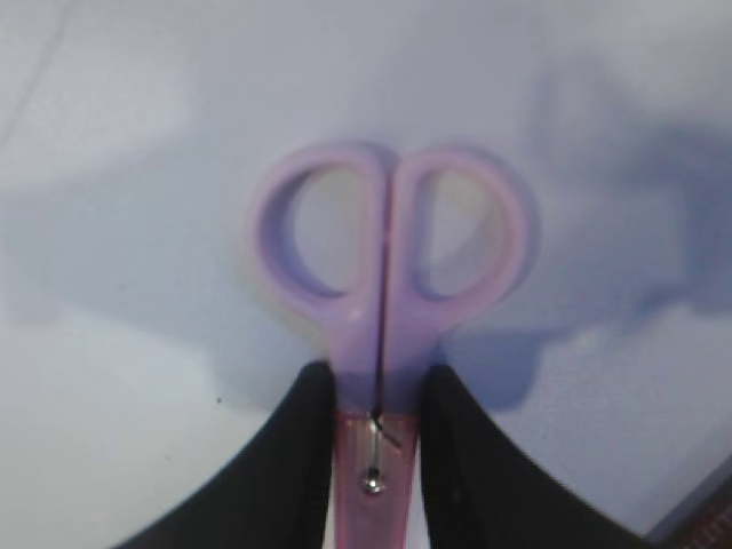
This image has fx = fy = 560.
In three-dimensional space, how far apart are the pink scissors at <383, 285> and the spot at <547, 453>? 5.1 centimetres
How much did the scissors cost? I can't tell the price of the scissors from this photo.
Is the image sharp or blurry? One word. Blurry
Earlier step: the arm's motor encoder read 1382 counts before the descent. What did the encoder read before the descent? The encoder read 1382 counts before the descent.
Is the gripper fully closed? No, the gripper's fingers are partly open, with an object between them.
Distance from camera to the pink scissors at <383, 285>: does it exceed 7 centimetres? yes
